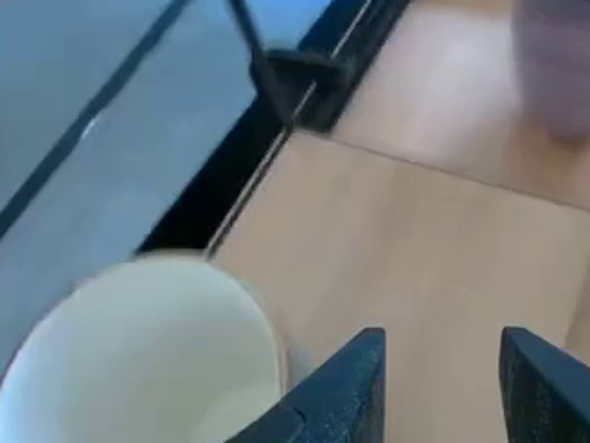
Prompt: closest to cam between the surface at <319, 402> and the white mug at <148, 389>? Use a full sentence.
Response: In the comparison between the surface at <319, 402> and the white mug at <148, 389>, the closer to the camera is the surface at <319, 402>.

Prompt: Could you estimate how far the surface at <520, 287> is from the camera (cm)? Use a full sentence.
Response: The camera's distance to the surface at <520, 287> comes out to 28.8 cm.

Prompt: In this image, is the surface at <44, 71> over 400 cm away from the camera? Write 1 for yes and 0 for no.
Response: 0

Prompt: Calculate the distance from the surface at <520, 287> to the surface at <90, 226>. Measure in cm. Use a full sentence.
Response: A straight line from the surface at <520, 287> to the surface at <90, 226> would be 140.2 cm long.

Prompt: Tell me the distance from the viewpoint to the surface at <445, 312>. Measure in cm. Use a full sentence.
Response: From where the picture was taken, the surface at <445, 312> is about 29.4 cm away.

